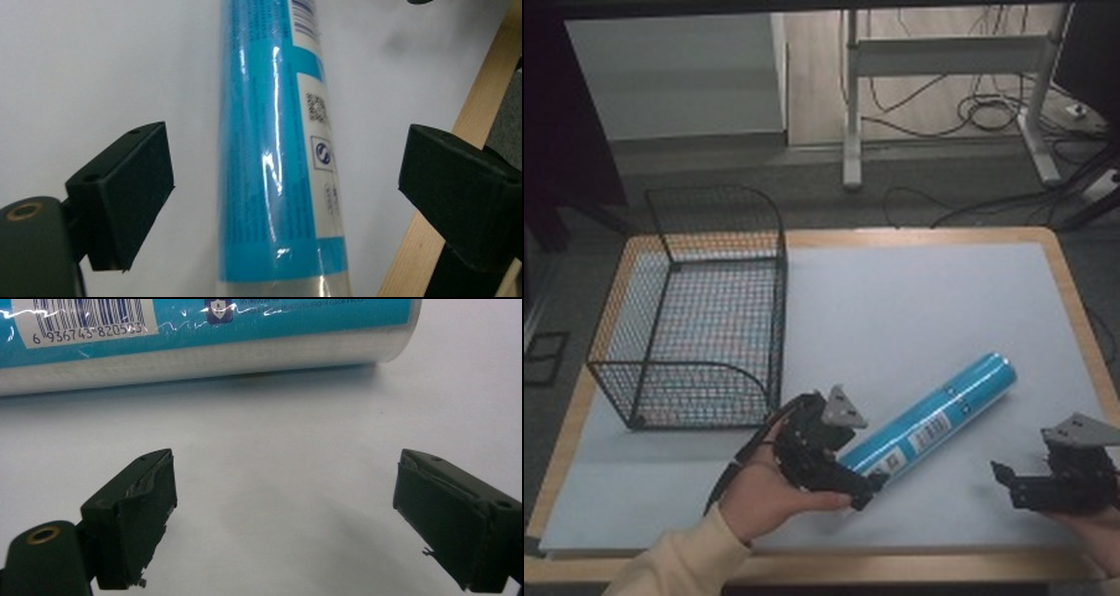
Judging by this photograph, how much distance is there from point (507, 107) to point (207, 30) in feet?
4.74

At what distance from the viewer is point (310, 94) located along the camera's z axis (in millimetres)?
138

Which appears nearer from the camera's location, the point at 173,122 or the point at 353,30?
the point at 173,122

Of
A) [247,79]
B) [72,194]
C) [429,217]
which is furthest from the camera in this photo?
[247,79]

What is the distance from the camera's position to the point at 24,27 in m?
0.20

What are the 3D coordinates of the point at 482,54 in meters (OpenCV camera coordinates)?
(0.176, -0.075, 0.224)

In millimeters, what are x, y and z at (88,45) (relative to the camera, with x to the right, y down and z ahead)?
(-119, -72, 201)

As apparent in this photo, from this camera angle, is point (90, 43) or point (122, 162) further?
point (90, 43)

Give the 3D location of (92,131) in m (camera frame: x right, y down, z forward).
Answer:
(-0.104, -0.010, 0.181)

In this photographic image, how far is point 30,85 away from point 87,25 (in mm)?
57

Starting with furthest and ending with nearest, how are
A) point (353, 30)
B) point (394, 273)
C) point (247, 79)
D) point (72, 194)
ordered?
point (353, 30), point (394, 273), point (247, 79), point (72, 194)

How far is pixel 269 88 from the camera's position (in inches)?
5.35

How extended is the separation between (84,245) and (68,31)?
0.20 m

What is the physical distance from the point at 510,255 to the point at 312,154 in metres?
0.07

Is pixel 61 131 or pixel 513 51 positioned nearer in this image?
pixel 61 131

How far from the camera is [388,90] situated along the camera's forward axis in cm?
20.3

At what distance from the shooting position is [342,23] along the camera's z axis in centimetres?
22.2

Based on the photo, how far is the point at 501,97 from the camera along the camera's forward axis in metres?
0.22

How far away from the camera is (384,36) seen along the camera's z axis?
220 millimetres

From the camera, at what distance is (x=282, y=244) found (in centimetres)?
11.2

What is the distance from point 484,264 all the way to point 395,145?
0.13 m

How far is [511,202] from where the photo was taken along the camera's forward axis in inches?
2.47

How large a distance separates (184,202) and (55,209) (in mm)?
106
